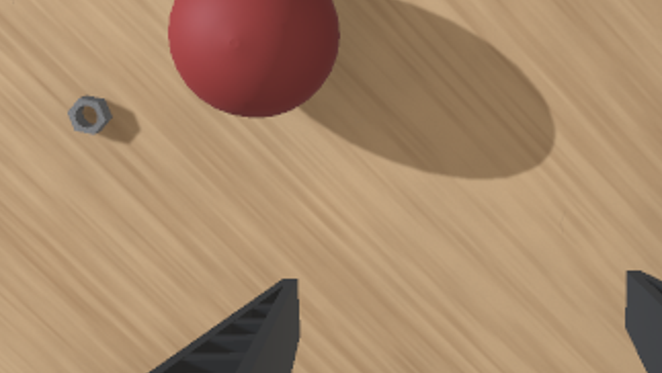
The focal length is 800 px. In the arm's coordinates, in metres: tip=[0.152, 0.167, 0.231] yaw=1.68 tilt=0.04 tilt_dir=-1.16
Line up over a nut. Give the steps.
Nut: pixel (83, 121)
Where the gripper would land: (452, 151)
Error right in the picture ≈ -0.140 m
Error up in the picture ≈ 0.015 m
Picture right, in the arm's axes = (cos(yaw), sin(yaw)) = (cos(1.68), sin(1.68)) = (-0.109, 0.994)
Picture up, in the arm's axes = (-sin(yaw), cos(yaw)) = (-0.994, -0.109)
Move = error right × picture right + error up × picture up = -0.140 × (-0.109, 0.994) + 0.015 × (-0.994, -0.109) = (0.000, -0.141) m
Goal = tip + move = (0.152, 0.167) + (0.000, -0.141) = (0.152, 0.026) m
Length of the move = √(0.000² + (-0.141)²) = 0.141 m
Lined up to begin with (within 0.02 m)? 0.141 ≥ 0.02, so no
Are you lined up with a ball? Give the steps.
Ball: pixel (253, 33)
Where the gripper would land: (452, 151)
Error right in the picture ≈ -0.061 m
Error up in the picture ≈ 0.052 m
Picture right, in the arm's axes = (cos(yaw), sin(yaw)) = (cos(1.68), sin(1.68)) = (-0.109, 0.994)
Picture up, in the arm's axes = (-sin(yaw), cos(yaw)) = (-0.994, -0.109)
Move = error right × picture right + error up × picture up = -0.061 × (-0.109, 0.994) + 0.052 × (-0.994, -0.109) = (-0.045, -0.066) m
Goal = tip + move = (0.152, 0.167) + (-0.045, -0.066) = (0.107, 0.101) m
Length of the move = √((-0.045)² + (-0.066)²) = 0.080 m
Lined up (within 0.02 m)? 0.080 ≥ 0.02, so no
